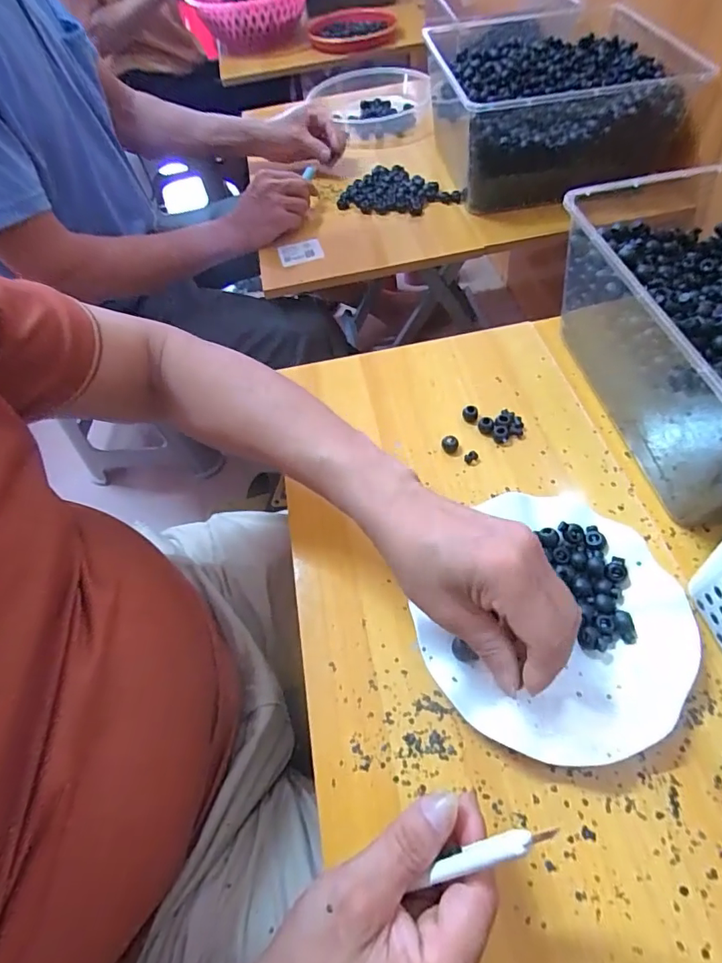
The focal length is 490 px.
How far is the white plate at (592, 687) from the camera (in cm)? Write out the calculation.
Edges: (413, 626), (698, 626)
Actual size ≈ 20.7 cm
Apparent size = 698 − 413 = 285 px
Distance from the camera = focal length × actual size ÷ apparent size = 490 × 20.7 ÷ 285 = 35.6 cm
